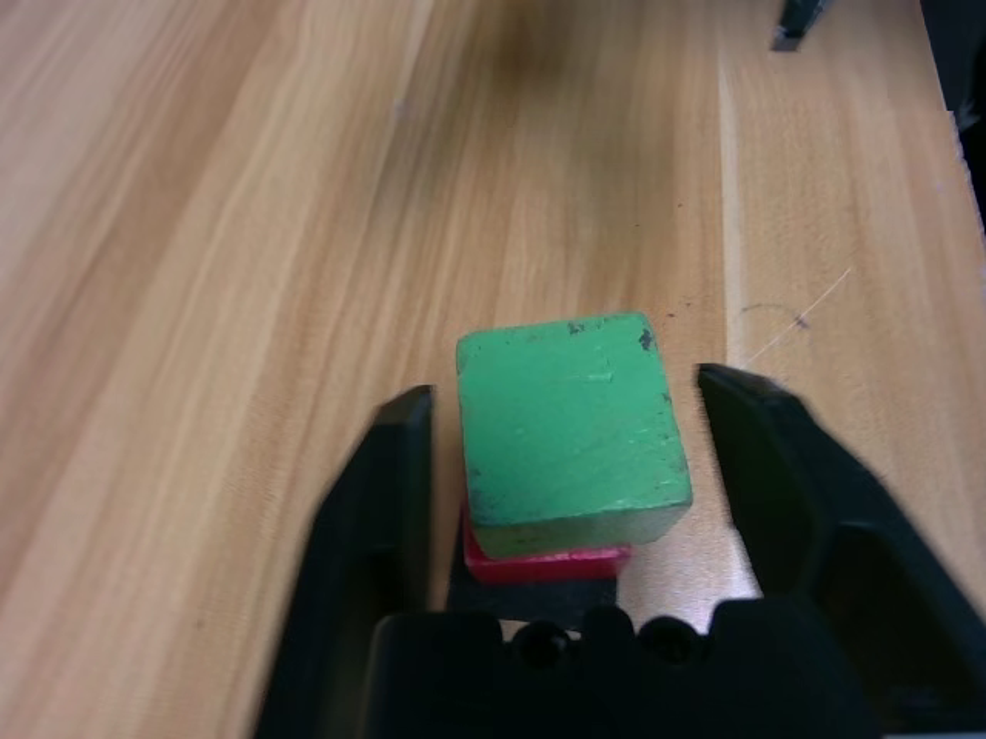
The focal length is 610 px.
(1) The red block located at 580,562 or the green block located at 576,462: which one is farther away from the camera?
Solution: red block
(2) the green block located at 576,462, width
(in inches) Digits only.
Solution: 1.7
